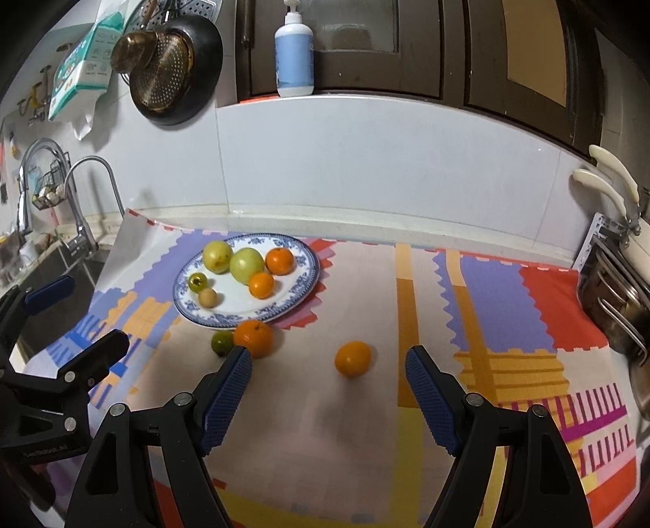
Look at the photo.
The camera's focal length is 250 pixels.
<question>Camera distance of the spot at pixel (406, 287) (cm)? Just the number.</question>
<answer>33.8</answer>
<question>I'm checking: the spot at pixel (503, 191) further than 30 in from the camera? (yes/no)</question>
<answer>no</answer>
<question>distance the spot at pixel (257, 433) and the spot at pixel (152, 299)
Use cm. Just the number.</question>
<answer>26.7</answer>
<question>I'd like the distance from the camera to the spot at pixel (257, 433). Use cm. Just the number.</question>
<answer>18.3</answer>
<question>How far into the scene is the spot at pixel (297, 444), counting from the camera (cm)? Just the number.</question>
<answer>17.7</answer>
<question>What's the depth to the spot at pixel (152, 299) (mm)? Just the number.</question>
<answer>314</answer>
